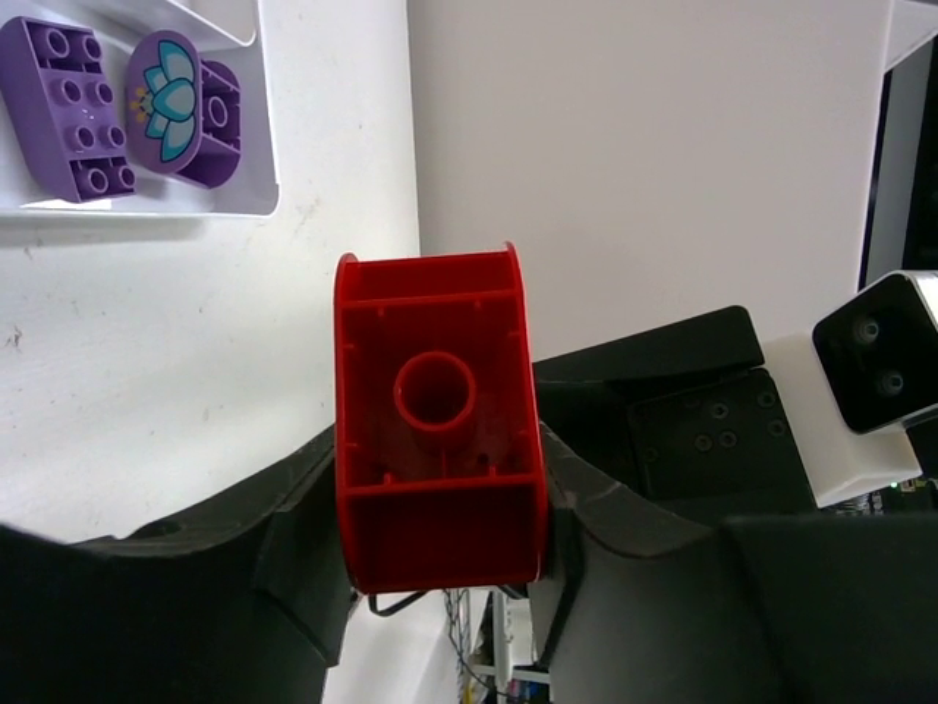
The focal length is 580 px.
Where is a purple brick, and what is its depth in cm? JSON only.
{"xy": [183, 99], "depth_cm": 25.3}
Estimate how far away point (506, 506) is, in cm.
10.1
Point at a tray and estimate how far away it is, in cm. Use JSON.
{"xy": [122, 22], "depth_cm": 25.4}
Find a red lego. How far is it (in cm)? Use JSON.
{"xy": [441, 484], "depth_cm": 9.5}
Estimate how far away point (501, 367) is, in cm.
11.0
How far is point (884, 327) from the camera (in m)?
0.17
